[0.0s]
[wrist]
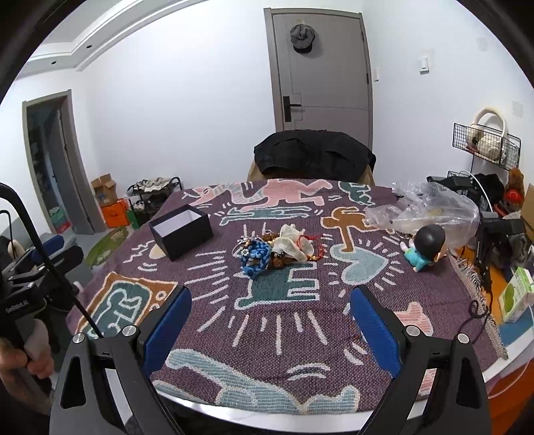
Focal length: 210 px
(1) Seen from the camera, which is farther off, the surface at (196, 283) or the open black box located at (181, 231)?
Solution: the open black box located at (181, 231)
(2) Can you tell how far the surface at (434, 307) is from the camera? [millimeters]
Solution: 230 mm
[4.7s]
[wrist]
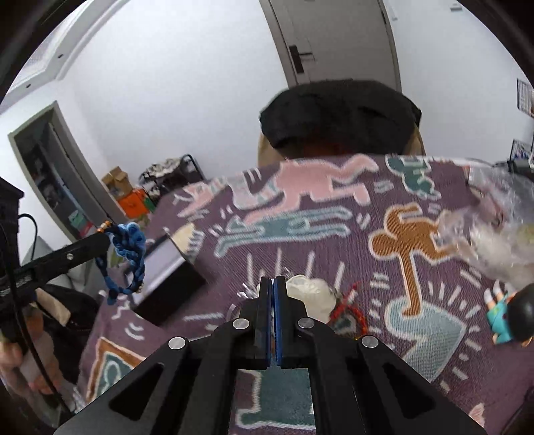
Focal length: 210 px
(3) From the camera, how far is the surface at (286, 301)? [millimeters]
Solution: 98 mm
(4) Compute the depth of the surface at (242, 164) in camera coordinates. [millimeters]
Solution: 1834 mm
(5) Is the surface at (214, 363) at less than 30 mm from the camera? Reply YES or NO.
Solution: NO
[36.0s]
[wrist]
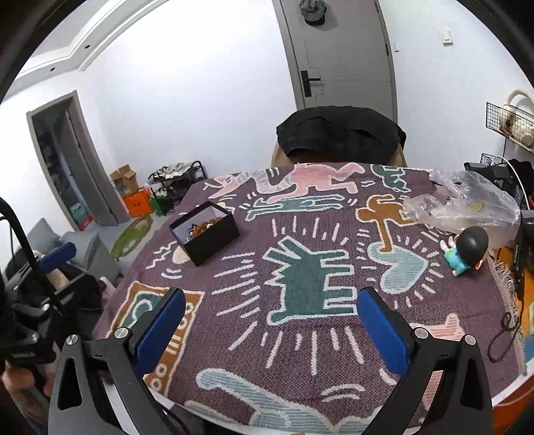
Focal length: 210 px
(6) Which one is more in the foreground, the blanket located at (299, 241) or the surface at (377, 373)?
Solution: the surface at (377, 373)
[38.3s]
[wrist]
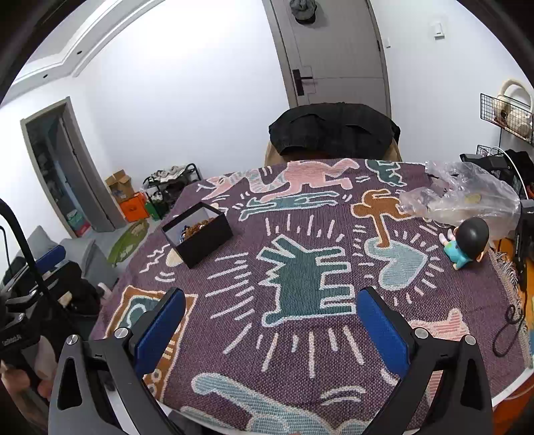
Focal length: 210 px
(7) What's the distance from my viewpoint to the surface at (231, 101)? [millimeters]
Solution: 1516 mm
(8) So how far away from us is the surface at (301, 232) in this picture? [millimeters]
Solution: 390 mm
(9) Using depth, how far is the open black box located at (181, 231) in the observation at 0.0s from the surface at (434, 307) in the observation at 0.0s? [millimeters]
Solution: 487 mm
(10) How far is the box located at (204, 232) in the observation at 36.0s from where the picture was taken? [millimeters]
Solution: 374 mm
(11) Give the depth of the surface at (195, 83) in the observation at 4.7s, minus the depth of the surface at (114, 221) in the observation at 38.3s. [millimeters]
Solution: -1071 mm
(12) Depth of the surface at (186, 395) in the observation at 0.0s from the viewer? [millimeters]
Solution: 171 mm
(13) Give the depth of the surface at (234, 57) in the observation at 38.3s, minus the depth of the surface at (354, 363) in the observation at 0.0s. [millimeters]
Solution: 1048 mm
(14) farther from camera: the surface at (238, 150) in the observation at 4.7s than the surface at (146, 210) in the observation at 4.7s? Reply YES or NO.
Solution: NO
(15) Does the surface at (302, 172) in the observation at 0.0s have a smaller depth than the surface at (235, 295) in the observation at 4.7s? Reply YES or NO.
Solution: NO
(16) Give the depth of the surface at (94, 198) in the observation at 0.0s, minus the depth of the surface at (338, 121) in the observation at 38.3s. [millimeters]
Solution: 1310 mm
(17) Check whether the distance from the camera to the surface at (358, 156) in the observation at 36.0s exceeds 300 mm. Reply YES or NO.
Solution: YES
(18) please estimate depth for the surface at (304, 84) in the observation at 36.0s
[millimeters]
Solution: 1355 mm
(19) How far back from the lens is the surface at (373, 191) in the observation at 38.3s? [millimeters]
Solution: 438 mm
